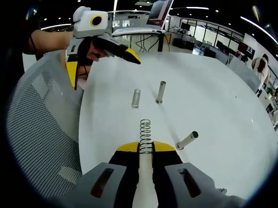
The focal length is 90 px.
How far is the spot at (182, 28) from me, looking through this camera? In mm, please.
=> Estimated at 3118 mm.
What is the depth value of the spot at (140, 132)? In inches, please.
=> The camera is 6.6 in from the spot at (140, 132).
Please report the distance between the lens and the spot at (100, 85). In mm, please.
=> The depth is 263 mm.
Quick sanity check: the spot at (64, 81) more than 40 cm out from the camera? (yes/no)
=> no
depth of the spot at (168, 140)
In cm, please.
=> 15.9 cm or so.
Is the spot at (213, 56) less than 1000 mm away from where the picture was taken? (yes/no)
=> no
